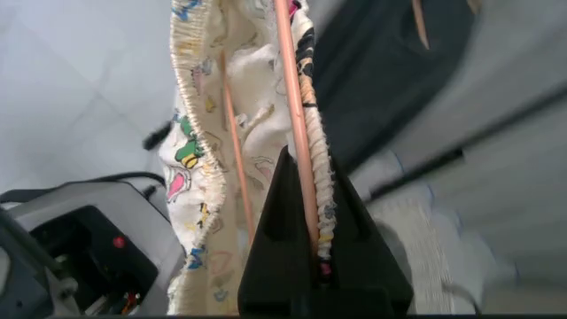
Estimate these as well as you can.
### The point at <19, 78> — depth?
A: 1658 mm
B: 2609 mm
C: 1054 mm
C: 1054 mm

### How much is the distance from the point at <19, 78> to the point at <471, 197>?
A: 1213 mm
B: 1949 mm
B: 1949 mm

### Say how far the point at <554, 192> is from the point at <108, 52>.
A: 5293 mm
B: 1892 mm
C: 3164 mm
B: 1892 mm

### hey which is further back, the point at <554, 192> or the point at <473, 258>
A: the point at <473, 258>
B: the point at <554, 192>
A: the point at <473, 258>

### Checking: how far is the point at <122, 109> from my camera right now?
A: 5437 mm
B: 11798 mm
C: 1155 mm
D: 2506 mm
C: 1155 mm

